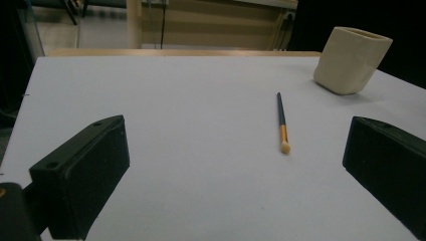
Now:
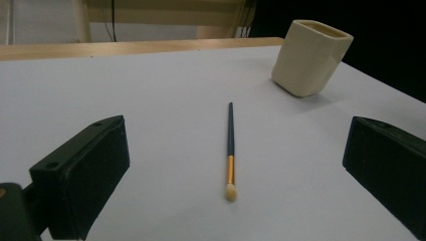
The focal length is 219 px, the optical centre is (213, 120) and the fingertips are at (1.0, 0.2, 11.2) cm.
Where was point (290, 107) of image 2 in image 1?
[331, 103]
